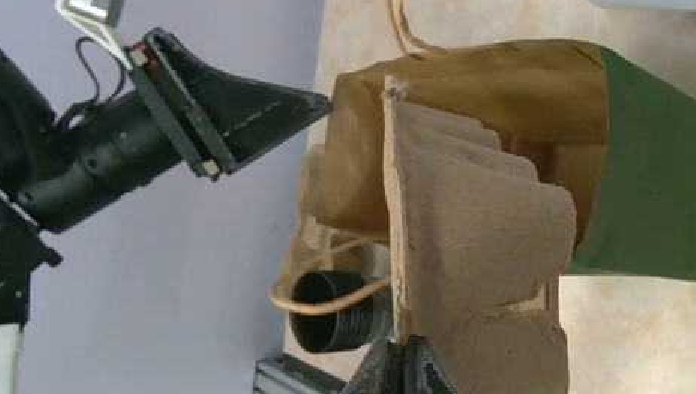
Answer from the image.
Seen from the camera, the green paper bag located at (671, 191) lies at a depth of 37 cm.
In camera coordinates, the tan cardboard cup tray located at (476, 267) has a depth of 16 cm.
The segment joining the green paper bag located at (671, 191) and the spot at (71, 388) has a length of 77 cm.
The nearer to the camera, of the spot at (570, 312) and the spot at (71, 388), is the spot at (570, 312).
The spot at (9, 390) has a depth from the camera of 45 cm.
Measured from the camera, the spot at (237, 41) is 95 cm away.
